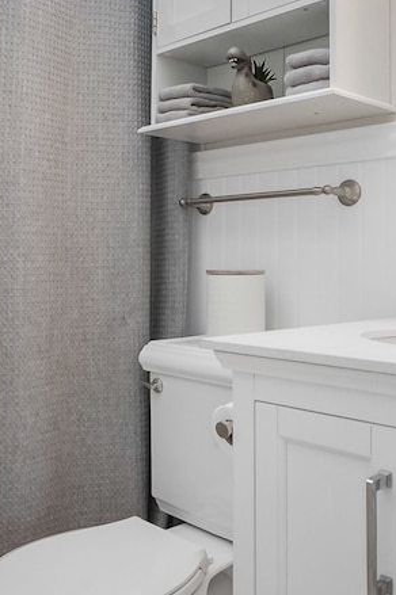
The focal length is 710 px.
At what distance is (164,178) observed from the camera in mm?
1999

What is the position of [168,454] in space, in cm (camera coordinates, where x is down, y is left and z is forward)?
(39, 7, 182)

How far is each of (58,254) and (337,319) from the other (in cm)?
71

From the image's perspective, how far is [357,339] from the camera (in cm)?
112

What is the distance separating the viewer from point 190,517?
5.73 feet

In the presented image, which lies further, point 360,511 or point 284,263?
point 284,263

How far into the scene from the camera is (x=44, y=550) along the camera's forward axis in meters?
1.46

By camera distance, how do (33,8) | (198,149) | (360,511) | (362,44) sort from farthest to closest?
(198,149)
(33,8)
(362,44)
(360,511)

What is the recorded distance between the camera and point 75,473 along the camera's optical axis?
1.86 meters

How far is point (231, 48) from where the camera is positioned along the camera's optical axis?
173 centimetres

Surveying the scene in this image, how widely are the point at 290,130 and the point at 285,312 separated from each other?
0.46m

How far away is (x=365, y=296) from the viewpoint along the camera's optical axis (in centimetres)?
161

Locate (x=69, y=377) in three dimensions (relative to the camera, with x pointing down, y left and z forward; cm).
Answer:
(20, 32, 185)

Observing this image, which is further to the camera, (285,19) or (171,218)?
(171,218)

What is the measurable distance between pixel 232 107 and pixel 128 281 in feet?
1.81

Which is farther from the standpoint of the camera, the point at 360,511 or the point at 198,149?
the point at 198,149

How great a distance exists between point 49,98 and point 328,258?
0.81 meters

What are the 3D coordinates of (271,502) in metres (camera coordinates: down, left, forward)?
(0.29, -0.11, 1.06)

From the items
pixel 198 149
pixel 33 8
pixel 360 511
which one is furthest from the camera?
pixel 198 149

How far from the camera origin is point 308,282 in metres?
1.73

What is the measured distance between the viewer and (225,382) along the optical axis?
1.61 meters

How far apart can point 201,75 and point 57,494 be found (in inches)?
46.5

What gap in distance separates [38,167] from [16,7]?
0.40 m
